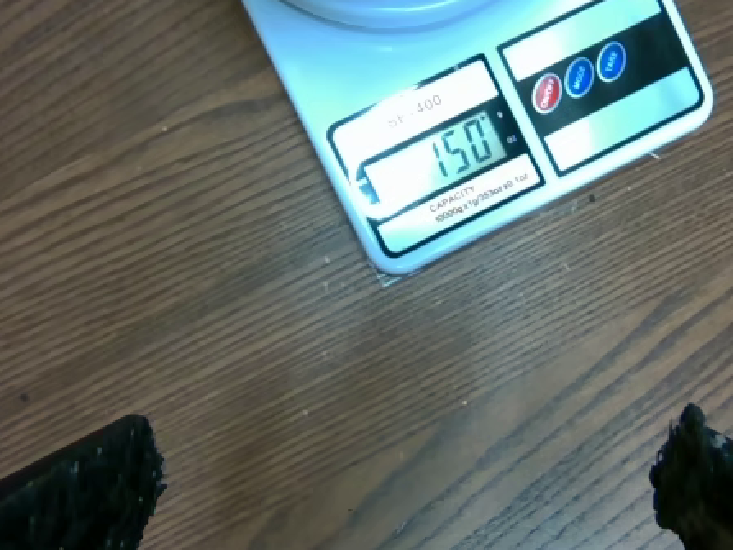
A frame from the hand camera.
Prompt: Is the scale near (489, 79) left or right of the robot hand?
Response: The scale near (489, 79)? right.

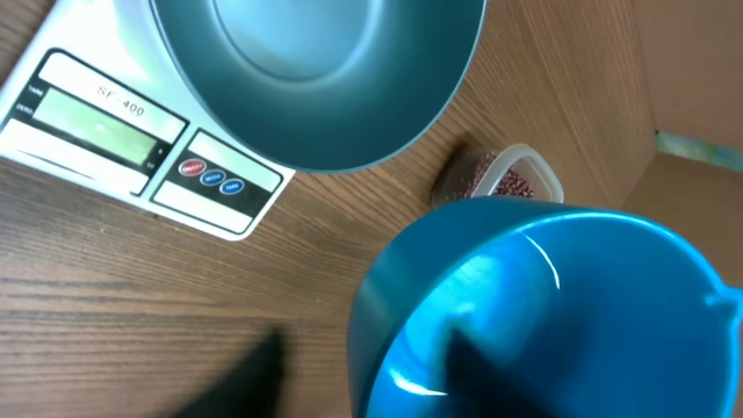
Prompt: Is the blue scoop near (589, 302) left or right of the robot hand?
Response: The blue scoop near (589, 302)? right.

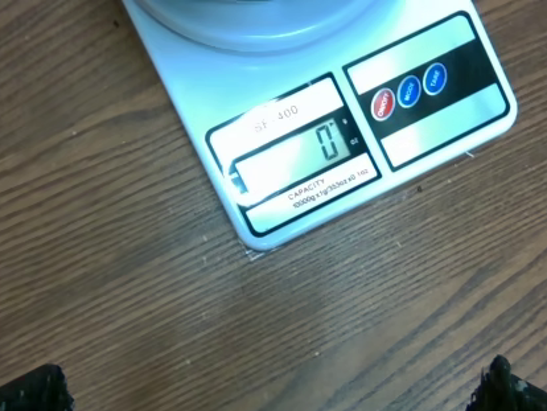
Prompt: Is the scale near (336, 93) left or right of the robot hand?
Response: The scale near (336, 93)? right.

